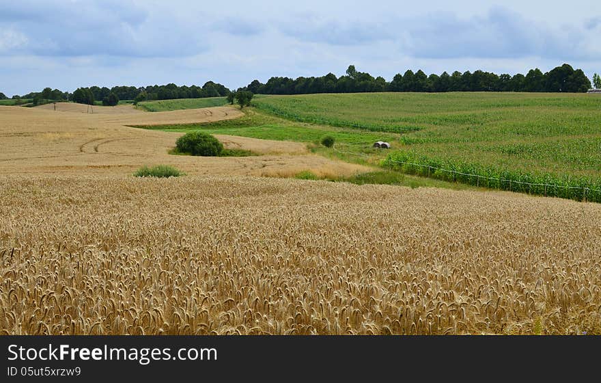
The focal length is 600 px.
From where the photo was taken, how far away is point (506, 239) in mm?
10828

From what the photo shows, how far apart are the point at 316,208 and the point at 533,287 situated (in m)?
9.67

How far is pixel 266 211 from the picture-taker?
1500 centimetres

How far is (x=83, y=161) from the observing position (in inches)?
1656

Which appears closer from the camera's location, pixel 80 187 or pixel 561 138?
pixel 80 187

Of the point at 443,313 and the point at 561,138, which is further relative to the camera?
the point at 561,138

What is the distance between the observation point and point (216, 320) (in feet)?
17.5

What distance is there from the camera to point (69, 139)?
55.4 meters

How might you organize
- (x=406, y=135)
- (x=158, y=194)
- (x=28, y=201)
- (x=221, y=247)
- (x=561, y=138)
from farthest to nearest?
(x=406, y=135) → (x=561, y=138) → (x=158, y=194) → (x=28, y=201) → (x=221, y=247)

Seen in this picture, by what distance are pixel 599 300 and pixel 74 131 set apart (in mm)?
59774

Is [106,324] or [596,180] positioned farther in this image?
[596,180]

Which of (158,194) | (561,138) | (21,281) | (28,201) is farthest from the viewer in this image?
(561,138)

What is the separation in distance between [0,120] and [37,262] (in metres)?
68.2

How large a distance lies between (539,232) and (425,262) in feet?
16.3

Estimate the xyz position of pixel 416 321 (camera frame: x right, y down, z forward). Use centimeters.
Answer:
(107, 119, 548)

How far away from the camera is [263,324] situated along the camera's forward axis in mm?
5168

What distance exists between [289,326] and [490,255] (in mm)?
4670

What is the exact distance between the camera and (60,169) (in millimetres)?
38000

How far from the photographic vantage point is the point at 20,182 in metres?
20.3

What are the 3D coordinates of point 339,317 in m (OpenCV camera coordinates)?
(0.36, 1.14, 5.47)

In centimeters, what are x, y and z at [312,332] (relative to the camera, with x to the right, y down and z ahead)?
(10, 120, 514)

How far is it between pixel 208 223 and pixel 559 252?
6.19 metres
